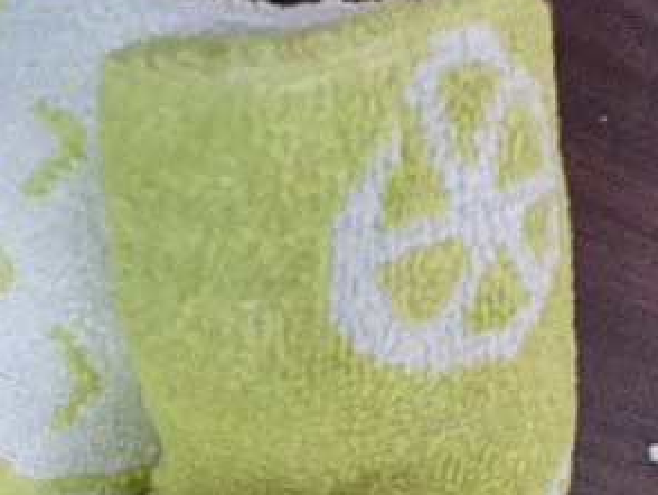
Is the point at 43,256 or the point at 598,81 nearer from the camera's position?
the point at 43,256

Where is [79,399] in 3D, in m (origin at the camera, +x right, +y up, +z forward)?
(-0.030, -0.019, 0.088)

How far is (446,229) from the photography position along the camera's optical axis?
72mm

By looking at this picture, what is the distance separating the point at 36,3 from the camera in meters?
0.09

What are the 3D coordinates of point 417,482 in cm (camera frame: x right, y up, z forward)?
(1.0, -2.6, 8.1)

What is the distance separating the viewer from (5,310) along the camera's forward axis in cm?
8.7

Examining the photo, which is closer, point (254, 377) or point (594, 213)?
point (254, 377)

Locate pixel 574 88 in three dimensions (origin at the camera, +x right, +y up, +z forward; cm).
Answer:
(4.1, 2.5, 12.1)

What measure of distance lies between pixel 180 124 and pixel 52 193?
0.079 ft

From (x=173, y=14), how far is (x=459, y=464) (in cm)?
6.3

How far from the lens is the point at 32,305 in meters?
0.09

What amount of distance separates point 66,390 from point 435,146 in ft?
0.17

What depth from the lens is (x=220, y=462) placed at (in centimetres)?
8.2

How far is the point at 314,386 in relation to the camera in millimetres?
76

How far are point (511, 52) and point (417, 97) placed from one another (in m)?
0.01

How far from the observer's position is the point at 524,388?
0.261 ft

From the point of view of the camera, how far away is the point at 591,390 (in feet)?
0.42

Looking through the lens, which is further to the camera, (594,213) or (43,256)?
(594,213)

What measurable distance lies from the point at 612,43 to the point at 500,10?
0.06m

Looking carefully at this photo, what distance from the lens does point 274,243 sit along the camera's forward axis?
7.2cm
